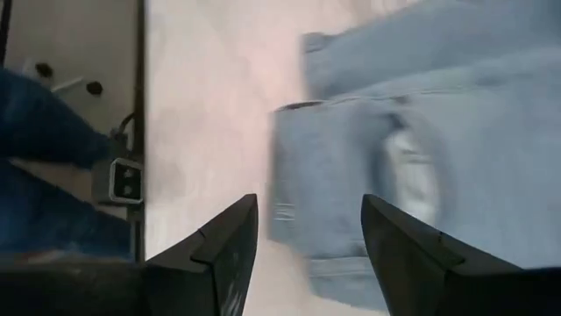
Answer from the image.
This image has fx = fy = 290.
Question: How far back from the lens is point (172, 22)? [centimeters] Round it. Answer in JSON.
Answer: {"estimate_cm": 38}

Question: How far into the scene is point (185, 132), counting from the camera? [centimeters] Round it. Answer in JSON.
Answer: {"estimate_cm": 34}

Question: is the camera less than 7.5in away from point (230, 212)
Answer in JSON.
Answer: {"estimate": true}

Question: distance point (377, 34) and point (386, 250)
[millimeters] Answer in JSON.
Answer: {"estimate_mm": 288}

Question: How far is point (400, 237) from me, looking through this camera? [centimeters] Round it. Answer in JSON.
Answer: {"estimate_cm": 8}

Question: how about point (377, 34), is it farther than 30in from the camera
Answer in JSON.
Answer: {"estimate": false}

